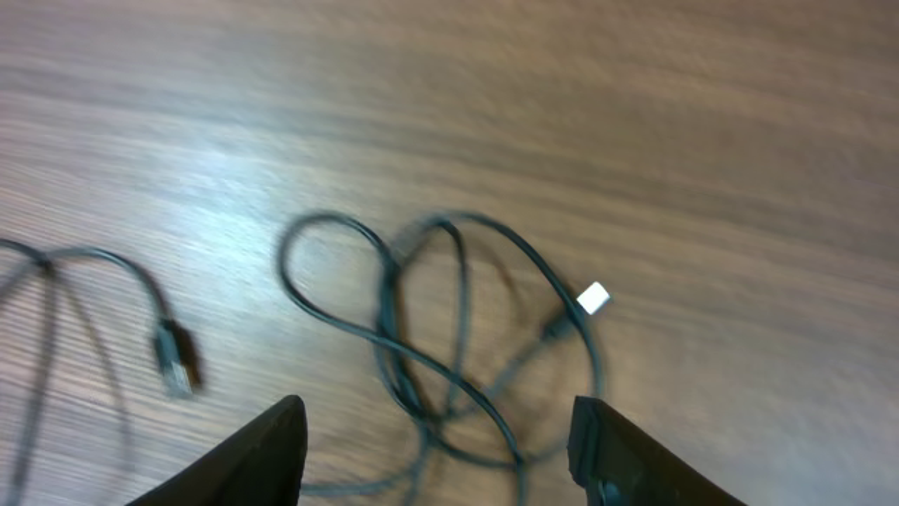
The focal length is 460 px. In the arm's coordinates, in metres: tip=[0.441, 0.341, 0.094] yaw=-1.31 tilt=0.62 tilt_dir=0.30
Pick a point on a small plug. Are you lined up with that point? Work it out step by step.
Small plug: pixel (173, 345)
Going straight down, the gripper lands at: (451, 380)
Offset right in the picture: about -0.120 m
Offset up in the picture: about 0.013 m
Picture right, in the arm's axes = (cos(yaw), sin(yaw)) = (cos(-1.31), sin(-1.31)) = (0.258, -0.966)
Picture up, in the arm's axes = (-sin(yaw), cos(yaw)) = (0.966, 0.258)
Move = offset right * picture right + offset up * picture up = -0.120 * (0.258, -0.966) + 0.013 * (0.966, 0.258) = (-0.018, 0.119) m
New position = tip + move = (0.441, 0.341) + (-0.018, 0.119) = (0.423, 0.460) m
Length of the move = sqrt((-0.018)^2 + 0.119^2) = 0.120 m
Lined up (within 0.02 m)? 0.120 >= 0.02, so no
